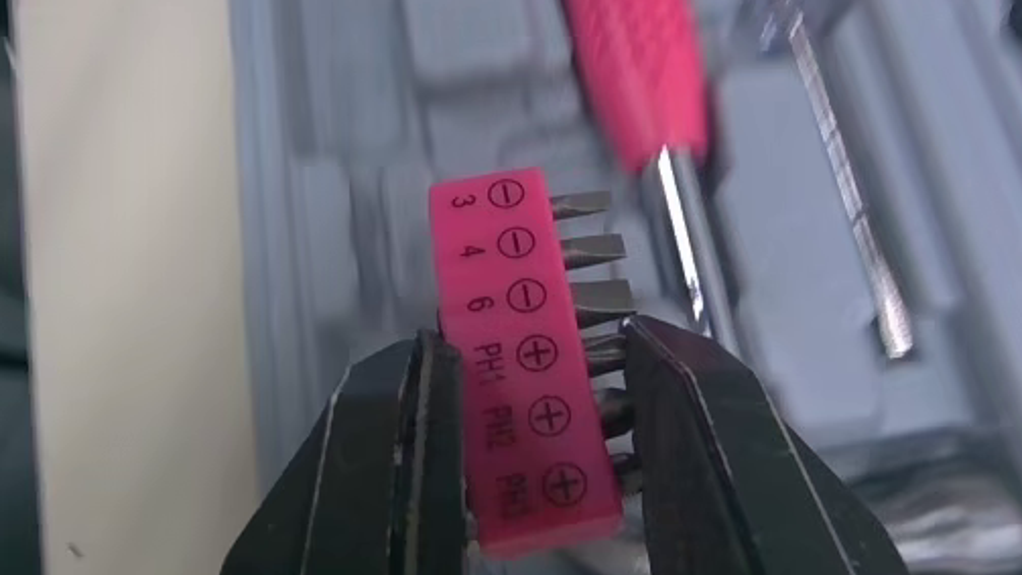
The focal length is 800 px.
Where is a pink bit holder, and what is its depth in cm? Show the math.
Position in the image: (511, 287)
Opposite edges: (483, 176), (554, 547)
Apparent span = sqrt((554 - 483)**2 + (547 - 176)**2) = 378 px
Actual span ~ 4.7 cm
Distance from the camera = focal length * actual span / apparent span = 800 * 4.7 / 378 = 9.9 cm
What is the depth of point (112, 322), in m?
0.153
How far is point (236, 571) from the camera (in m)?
0.061
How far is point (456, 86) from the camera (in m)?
0.143
